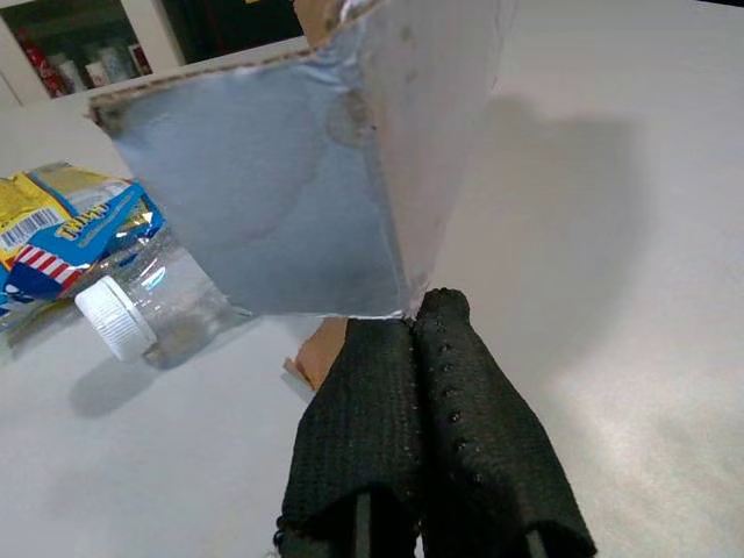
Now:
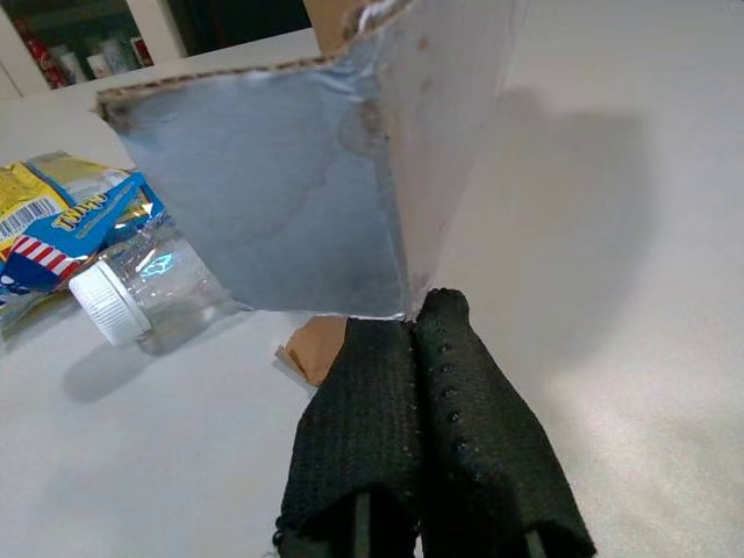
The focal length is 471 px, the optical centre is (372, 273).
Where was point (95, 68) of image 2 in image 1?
[94, 75]
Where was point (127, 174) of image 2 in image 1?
[127, 184]
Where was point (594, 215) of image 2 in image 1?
[584, 221]
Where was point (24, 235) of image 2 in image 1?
[28, 245]
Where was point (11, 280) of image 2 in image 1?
[15, 289]
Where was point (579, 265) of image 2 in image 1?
[569, 270]
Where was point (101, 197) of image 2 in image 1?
[102, 206]
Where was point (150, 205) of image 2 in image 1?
[150, 214]
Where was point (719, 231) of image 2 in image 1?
[704, 236]
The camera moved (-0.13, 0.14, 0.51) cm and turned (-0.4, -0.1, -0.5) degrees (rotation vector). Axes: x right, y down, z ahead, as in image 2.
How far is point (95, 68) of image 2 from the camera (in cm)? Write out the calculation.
In image 1: (94, 75)
Lens distortion: small
Without the rotation = (94, 75) rotated by (0.4, 0.1, 0.5) degrees = (96, 69)
Parallax in x = 96 − 95 = 1 px, too small to triangulate
Depth by eye ≈ 98.4 cm
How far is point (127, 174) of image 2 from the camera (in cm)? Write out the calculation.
In image 1: (127, 184)
Lens distortion: small
Without the rotation = (127, 184) rotated by (0.4, 0.1, 0.5) degrees = (129, 179)
Parallax in y = 179 − 174 = 5 px, too small to triangulate
Depth by eye ≈ 25.6 cm
